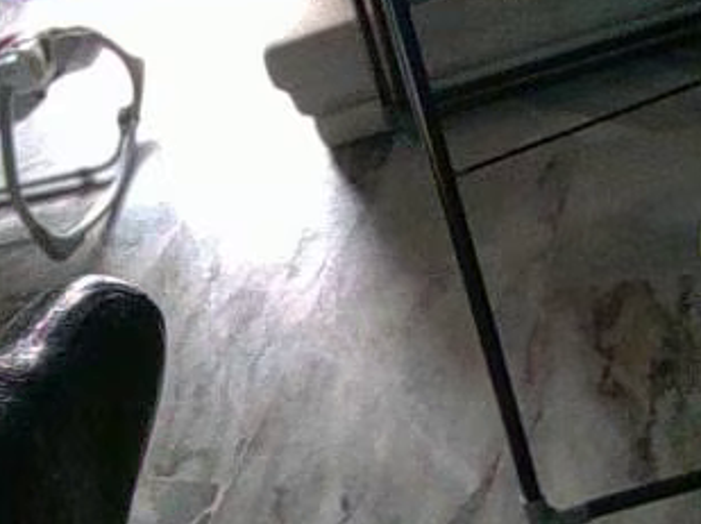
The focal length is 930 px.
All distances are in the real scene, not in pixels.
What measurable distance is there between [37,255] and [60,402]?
146.6 centimetres

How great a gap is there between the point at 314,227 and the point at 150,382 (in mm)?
1231

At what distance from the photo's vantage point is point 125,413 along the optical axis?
3.52 inches

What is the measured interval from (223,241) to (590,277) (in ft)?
1.792

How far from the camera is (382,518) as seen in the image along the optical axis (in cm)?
92.3

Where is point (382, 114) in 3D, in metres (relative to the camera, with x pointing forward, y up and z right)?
(1.430, 0.227, 0.051)

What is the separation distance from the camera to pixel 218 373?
3.774 ft

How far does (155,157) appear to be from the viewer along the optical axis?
1603 millimetres

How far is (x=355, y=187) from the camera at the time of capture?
1.369 m

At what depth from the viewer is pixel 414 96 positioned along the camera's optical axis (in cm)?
71.6

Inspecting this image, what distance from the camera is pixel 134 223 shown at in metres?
1.462

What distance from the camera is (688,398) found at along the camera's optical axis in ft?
3.032

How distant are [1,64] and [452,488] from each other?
89.9 cm

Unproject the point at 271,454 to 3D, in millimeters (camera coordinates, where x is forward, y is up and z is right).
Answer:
(1027, -216, -87)

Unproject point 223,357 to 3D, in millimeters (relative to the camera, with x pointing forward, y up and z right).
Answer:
(1171, -121, -159)

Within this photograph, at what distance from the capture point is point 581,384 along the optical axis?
97.6 centimetres
